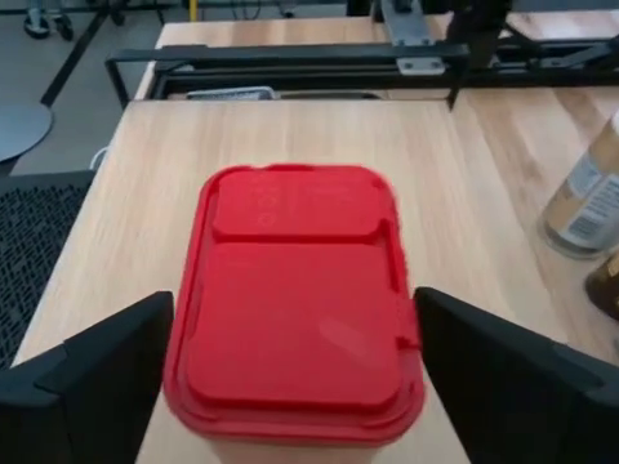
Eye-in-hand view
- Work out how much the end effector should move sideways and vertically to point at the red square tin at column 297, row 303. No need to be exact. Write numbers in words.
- Left three millimetres; up fifteen millimetres
